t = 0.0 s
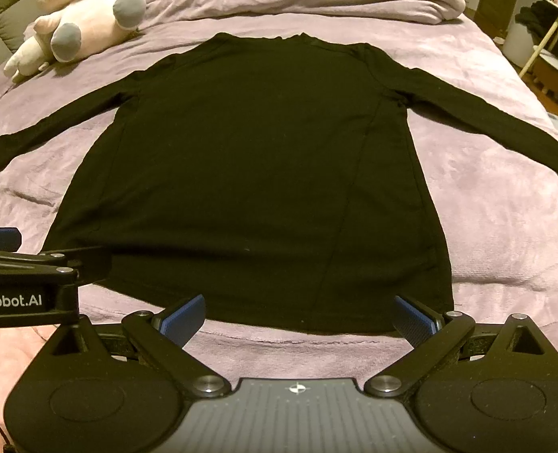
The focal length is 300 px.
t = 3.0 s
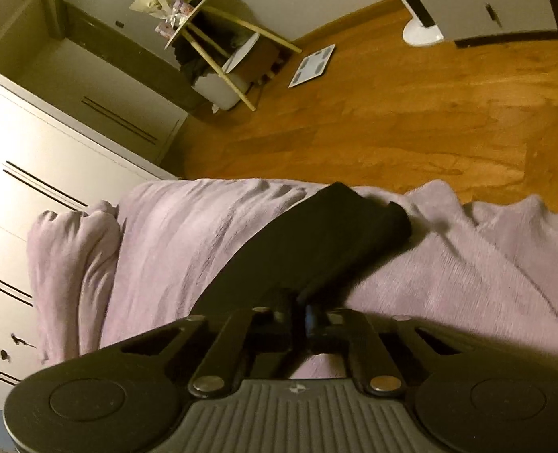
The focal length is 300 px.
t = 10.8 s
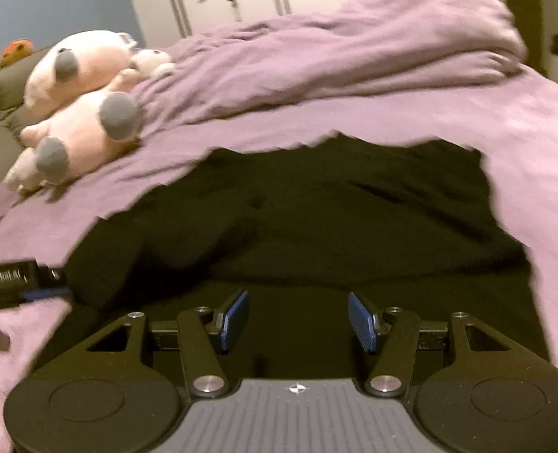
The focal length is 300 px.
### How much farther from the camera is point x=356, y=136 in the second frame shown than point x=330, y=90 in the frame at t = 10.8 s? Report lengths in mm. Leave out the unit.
501

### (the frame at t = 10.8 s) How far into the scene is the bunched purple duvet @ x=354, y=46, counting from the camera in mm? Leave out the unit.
525

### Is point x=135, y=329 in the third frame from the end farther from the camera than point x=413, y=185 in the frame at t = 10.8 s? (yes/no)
no

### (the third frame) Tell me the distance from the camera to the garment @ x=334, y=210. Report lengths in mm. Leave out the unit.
271

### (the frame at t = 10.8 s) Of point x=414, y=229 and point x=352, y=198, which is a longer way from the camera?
point x=352, y=198

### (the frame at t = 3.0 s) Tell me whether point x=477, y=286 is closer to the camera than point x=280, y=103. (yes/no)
yes

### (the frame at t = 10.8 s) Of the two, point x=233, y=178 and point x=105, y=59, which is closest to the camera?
point x=233, y=178

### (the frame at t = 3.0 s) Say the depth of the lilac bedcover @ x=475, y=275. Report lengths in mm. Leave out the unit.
109

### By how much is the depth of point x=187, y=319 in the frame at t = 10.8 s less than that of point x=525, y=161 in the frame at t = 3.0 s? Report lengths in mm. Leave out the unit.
452

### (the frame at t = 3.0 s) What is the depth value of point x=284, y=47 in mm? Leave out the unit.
1769

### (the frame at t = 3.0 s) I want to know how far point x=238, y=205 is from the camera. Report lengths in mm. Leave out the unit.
294

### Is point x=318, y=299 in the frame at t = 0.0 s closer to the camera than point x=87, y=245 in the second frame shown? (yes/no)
yes

